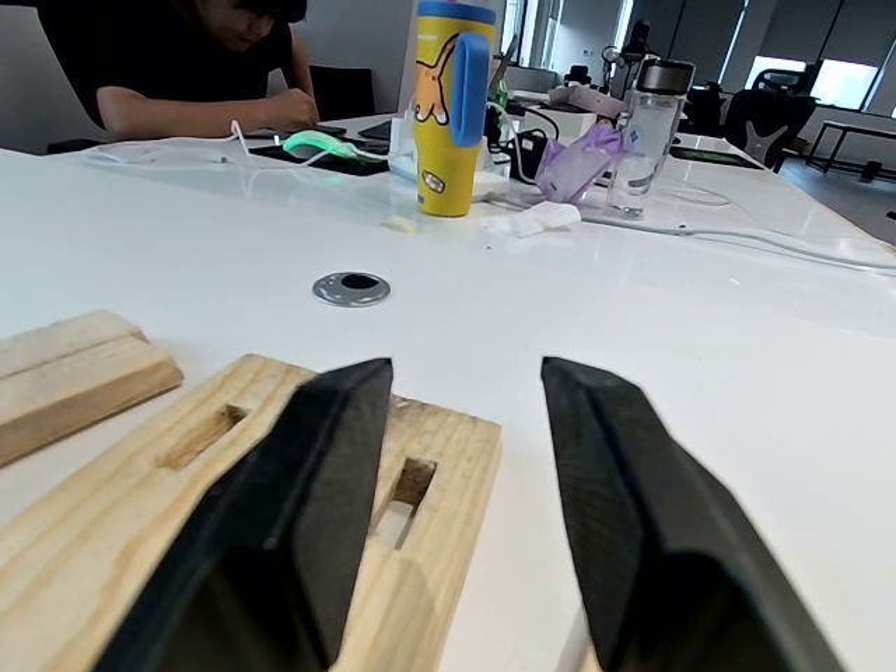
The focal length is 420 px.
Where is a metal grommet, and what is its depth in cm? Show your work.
Position in the image: (350, 290)
Edges: (312, 289), (389, 289)
Apparent span = 389 - 312 = 77 px
True span ≈ 5.8 cm
Depth = focal length · true span / apparent span = 420 · 5.8 / 77 = 31.6 cm
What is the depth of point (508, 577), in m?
0.152
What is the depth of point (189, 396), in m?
0.181
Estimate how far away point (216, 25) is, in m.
0.817
